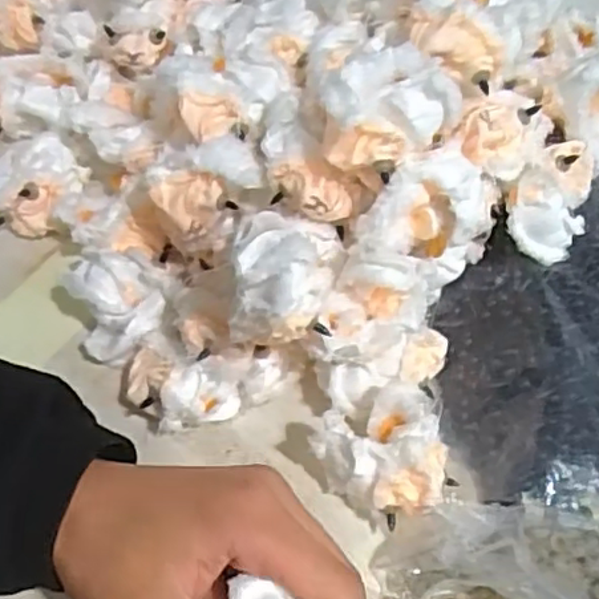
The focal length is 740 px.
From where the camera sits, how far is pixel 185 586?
25.5 centimetres

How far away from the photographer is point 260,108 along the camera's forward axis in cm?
37.5

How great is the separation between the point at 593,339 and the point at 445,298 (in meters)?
0.08

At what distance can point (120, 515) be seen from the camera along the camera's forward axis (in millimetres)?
272

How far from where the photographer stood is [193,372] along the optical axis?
13.65 inches

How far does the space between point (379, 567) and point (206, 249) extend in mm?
182

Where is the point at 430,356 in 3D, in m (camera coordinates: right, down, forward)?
(0.065, 0.029, 0.367)

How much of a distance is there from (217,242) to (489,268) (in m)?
0.14

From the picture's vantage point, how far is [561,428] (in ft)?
1.14

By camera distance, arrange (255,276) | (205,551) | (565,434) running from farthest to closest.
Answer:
(565,434)
(255,276)
(205,551)

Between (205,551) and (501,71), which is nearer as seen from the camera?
(205,551)

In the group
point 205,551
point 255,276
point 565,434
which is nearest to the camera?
point 205,551

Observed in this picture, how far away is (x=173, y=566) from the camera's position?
0.26 meters

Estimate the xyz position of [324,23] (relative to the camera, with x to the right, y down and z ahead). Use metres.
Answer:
(0.013, -0.141, 0.392)

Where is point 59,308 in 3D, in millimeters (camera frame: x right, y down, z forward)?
(-127, 6, 397)

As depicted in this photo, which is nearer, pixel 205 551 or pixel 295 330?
pixel 205 551

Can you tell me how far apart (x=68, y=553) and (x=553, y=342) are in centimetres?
24.1

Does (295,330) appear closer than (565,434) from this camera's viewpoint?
Yes

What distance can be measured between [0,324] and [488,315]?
0.826 ft

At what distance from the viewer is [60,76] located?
440 millimetres

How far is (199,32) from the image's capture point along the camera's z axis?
16.36 inches

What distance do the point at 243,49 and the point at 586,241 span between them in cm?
19.9

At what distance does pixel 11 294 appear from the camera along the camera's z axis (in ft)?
1.30
